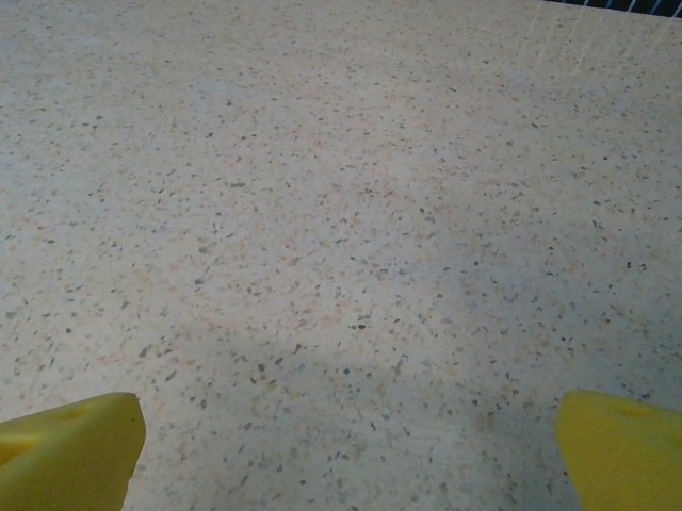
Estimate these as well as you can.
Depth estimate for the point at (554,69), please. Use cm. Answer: Close to 29.3cm.
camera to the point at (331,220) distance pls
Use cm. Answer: It's roughly 20.7cm from the lens.
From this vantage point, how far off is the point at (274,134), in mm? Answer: The depth is 245mm.
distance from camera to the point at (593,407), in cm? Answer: It's roughly 8.2cm from the lens.
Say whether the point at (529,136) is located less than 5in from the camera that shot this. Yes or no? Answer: No.
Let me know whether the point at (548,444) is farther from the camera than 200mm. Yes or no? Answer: No.
